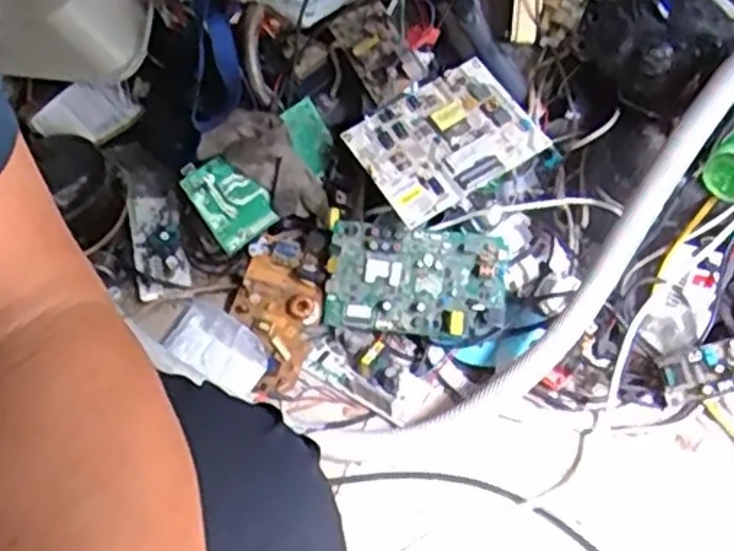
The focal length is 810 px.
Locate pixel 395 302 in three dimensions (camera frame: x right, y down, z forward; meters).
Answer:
(0.034, 0.032, 0.967)

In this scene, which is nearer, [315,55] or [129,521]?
[129,521]

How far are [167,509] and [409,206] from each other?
67.9cm

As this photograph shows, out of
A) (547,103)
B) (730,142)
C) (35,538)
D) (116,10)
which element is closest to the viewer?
(35,538)

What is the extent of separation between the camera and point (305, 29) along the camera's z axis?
1036 millimetres

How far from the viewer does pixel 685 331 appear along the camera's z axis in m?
0.973

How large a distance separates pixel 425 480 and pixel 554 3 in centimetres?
57.5

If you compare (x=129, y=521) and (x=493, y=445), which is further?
(x=493, y=445)

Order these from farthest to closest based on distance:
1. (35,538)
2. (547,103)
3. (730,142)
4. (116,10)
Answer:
(547,103) → (116,10) → (730,142) → (35,538)

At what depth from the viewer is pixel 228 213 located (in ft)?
3.229

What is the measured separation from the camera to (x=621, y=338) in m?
0.990

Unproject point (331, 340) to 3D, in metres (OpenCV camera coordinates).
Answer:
(-0.042, 0.077, 0.978)

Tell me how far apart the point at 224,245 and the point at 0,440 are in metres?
0.736

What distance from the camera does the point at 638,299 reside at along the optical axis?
3.248ft

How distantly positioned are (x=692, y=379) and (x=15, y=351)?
807 millimetres

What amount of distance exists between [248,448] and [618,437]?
2.253 feet

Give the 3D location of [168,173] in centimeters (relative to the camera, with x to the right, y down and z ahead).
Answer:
(-25.7, -13.3, 106.4)

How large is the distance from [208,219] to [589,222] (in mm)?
485

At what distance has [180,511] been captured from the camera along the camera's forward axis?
268mm

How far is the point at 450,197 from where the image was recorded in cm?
90.7

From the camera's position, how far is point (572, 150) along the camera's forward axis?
1.022 m

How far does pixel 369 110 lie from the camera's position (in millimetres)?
983
